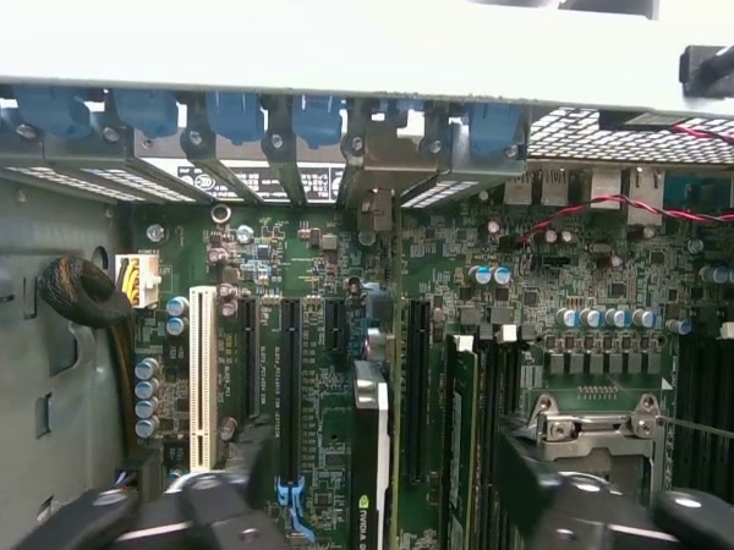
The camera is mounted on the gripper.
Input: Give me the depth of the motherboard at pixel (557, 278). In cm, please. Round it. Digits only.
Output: 24
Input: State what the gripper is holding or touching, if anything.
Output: The gripper does not appear to be holding anything.
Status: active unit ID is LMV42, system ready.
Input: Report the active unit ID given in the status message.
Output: The active unit ID is LMV42.
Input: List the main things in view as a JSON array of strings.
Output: ["green motherboard", "graphics card", "metal computer case", "expansion slots", "memory slots", "CPU socket", "capacitors", "red and black cable", "black bundled cable", "blue plastic clips", "gripper fingers"]
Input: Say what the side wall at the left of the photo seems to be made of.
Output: It seems to be made of grey metal.
